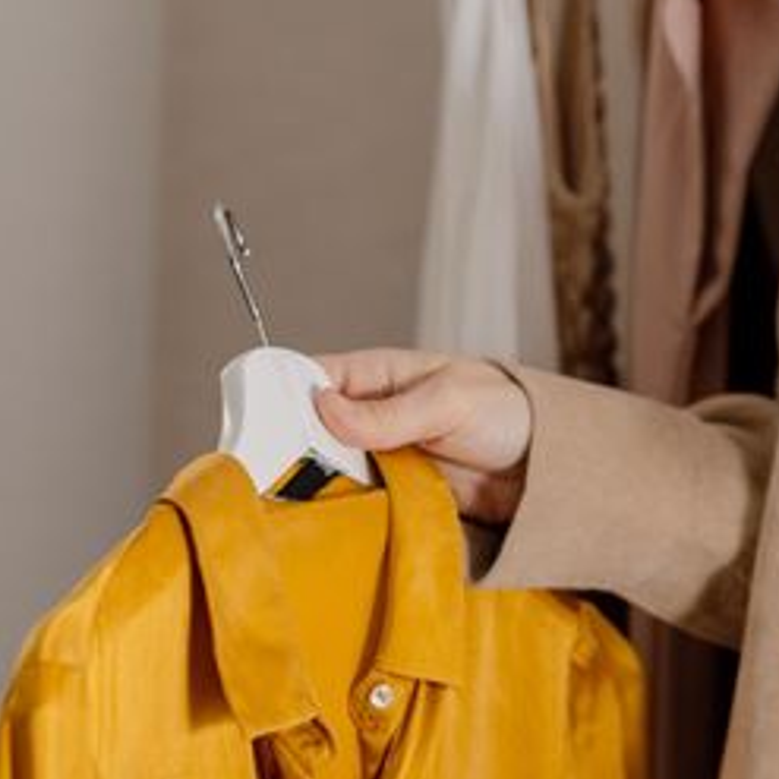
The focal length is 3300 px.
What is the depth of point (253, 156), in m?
2.368
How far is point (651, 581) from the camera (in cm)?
185.7
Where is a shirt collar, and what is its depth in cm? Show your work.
Pixel: (266, 603)
Opposite edges: (200, 581), (462, 588)
Span in pixels = √((462 - 200)² + (588 - 581)²) = 262 px
Real span ≈ 12.9 cm
Depth = focal length · real span / span in pixels = 3300 · 12.9 / 262 = 162.5 cm
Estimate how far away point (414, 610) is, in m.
1.720
